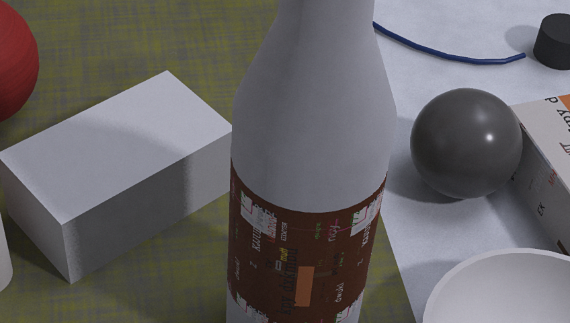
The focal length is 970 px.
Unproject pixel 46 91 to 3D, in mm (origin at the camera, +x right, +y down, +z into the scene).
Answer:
(-136, -40, 554)

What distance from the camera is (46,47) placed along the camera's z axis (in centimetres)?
58.2

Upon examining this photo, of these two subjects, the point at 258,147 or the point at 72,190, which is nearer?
the point at 258,147

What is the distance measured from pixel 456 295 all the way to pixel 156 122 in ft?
0.548

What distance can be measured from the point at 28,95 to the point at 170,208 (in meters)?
0.106

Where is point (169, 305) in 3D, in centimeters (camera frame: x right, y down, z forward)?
(-5.4, 6.8, 45.5)

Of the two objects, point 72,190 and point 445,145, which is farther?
point 445,145

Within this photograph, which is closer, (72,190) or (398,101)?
(72,190)

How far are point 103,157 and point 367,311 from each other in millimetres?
145

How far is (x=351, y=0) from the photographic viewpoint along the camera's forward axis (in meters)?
0.302

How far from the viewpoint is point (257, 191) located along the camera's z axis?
1.149 feet

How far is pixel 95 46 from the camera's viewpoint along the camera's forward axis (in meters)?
0.586

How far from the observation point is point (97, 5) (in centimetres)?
61.4

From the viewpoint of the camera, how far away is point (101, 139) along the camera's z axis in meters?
0.469

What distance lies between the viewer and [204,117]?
484 mm

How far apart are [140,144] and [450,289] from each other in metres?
0.162

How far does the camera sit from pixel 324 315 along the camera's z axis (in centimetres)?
39.5
